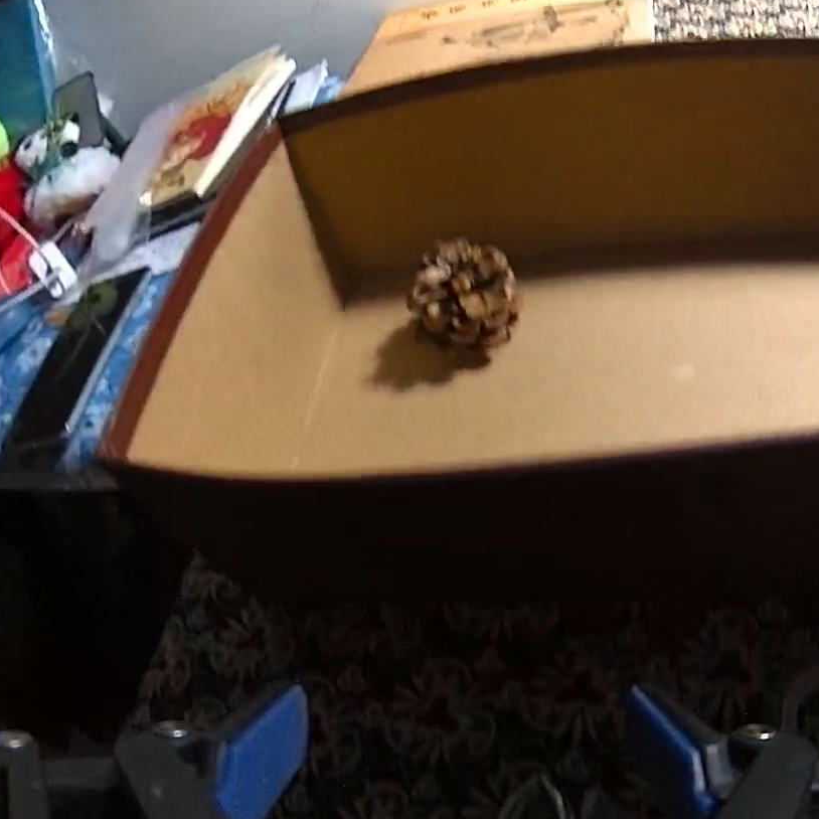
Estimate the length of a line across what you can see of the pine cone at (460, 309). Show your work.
Physical size ≈ 5.1 cm
Endpoints: (443, 349), (490, 244)
Apparent size = sqrt((490 - 443)^2 + (349 - 244)^2) = 115 px
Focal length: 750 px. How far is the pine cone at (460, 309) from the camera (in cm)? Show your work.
Distance from the camera = focal length * physical size / apparent size = 750 * 5.1 / 115 = 33.3 cm
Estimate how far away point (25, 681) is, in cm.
102.8
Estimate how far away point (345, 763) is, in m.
0.251
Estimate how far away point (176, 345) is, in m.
0.254
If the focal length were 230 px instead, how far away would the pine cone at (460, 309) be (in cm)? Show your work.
Distance from the camera = focal length * physical size / apparent size = 230 * 5.1 / 115 = 10.2 cm
